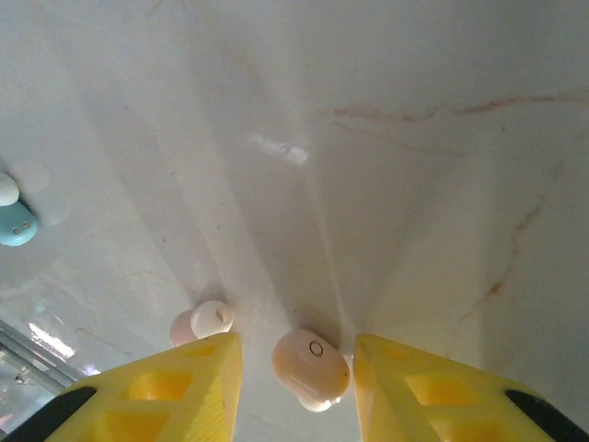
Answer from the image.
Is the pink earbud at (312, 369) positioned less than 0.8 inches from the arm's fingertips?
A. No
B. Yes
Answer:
B
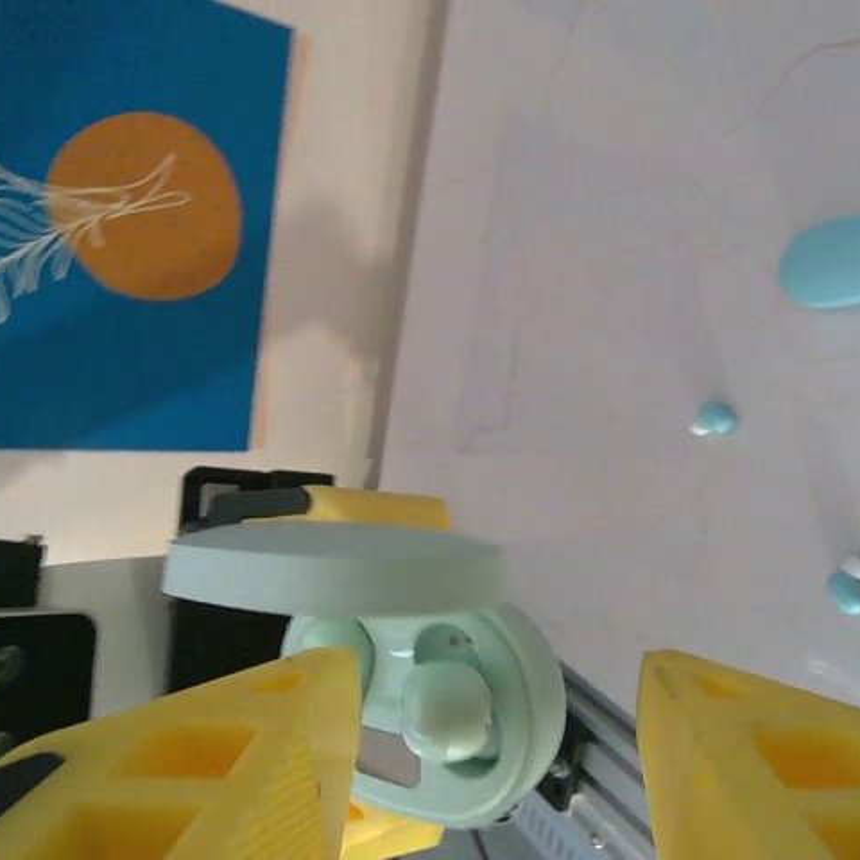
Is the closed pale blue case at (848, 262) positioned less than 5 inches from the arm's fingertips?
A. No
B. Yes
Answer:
A
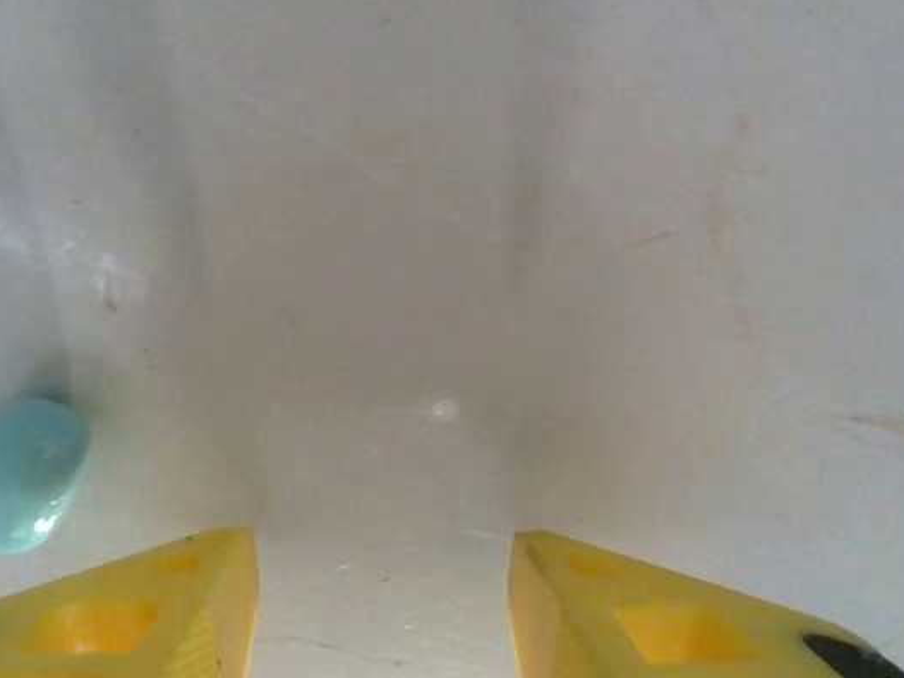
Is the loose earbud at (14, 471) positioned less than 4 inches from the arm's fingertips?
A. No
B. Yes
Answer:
B
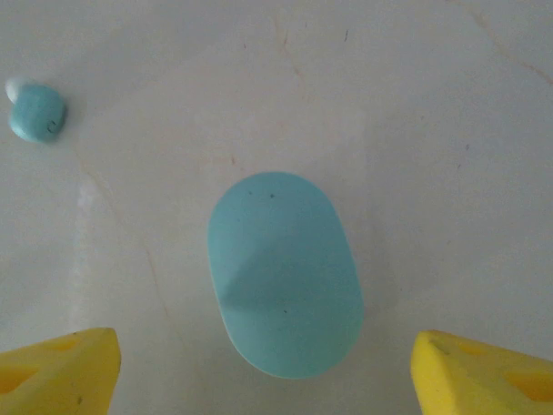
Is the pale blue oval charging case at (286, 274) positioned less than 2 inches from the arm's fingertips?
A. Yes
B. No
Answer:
A
